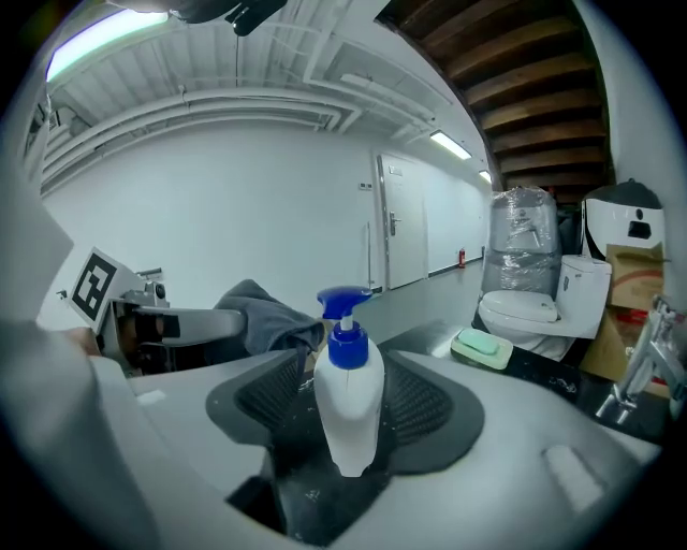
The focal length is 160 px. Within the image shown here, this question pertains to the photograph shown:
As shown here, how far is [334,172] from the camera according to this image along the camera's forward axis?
5.859 ft

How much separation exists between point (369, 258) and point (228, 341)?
2.060 meters

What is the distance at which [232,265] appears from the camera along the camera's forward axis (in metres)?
1.436

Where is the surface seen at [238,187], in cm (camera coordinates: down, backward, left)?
(-84.3, -136.5, 102.3)

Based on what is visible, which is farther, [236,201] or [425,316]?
[425,316]

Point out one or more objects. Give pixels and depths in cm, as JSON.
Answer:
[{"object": "dispenser", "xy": [350, 414], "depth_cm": 8.9}]

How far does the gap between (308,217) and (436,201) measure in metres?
2.453

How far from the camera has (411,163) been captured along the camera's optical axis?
2299mm

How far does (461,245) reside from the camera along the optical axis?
10.485 feet

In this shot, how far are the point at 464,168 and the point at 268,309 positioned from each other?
5.225 meters

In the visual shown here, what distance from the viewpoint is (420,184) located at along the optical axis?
2.415 metres

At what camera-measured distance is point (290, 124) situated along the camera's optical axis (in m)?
1.471

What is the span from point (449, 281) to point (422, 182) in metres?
1.789

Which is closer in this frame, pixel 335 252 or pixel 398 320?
pixel 398 320

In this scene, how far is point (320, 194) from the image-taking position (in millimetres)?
1748

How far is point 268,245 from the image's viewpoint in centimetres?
157.2

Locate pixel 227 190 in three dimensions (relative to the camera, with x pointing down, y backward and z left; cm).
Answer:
(-80.2, -131.9, 112.9)
